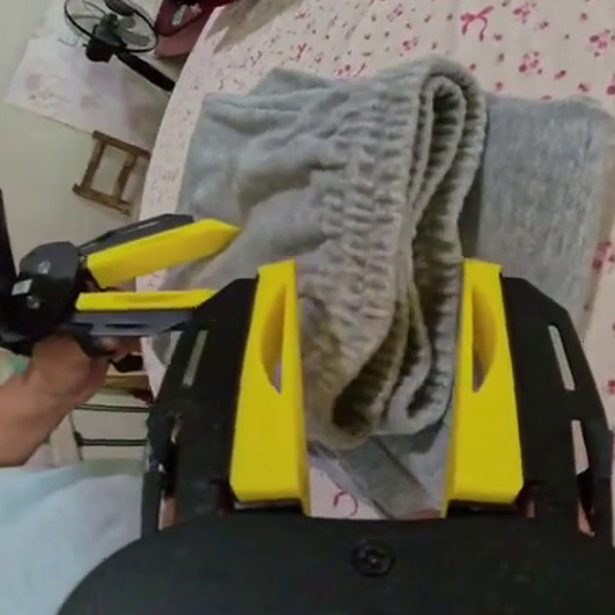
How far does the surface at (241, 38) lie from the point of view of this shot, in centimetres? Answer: 60.2 centimetres.
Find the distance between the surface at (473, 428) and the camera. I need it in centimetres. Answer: 6.8 centimetres.
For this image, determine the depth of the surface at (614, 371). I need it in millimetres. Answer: 147 millimetres.
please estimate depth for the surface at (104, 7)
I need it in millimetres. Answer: 1338 millimetres.
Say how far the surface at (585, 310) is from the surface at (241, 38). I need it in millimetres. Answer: 724 millimetres.
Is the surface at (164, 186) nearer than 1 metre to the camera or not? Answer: Yes.
